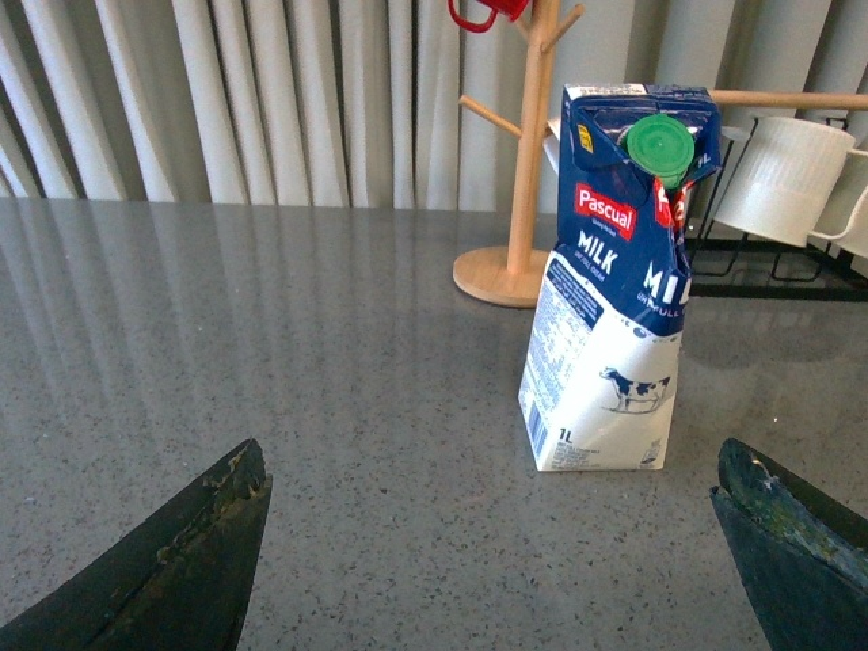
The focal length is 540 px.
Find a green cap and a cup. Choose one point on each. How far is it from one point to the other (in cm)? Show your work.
Green cap: pixel (658, 143), depth ~ 23.7 cm
Cup: pixel (784, 176), depth ~ 46.2 cm
Gap in the image plane ~ 21.0 cm
Depth gap = 46.2 - 23.7 = 22.5 cm
Straight-line distance = sqrt(gap in the image plane**2 + depth gap**2) = sqrt(21.0**2 + 22.5**2) = 30.8 cm
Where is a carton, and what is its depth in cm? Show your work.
Position in the image: (598, 389)
Edge pixels: (591, 469), (648, 85)
Apparent size = sqrt((648 - 591)**2 + (469 - 85)**2) = 388 px
True size ~ 20.3 cm
Depth = focal length * true size / apparent size = 540 * 20.3 / 388 = 28.3 cm
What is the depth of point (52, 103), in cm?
71.6
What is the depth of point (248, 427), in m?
0.343
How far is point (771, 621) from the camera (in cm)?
8.5
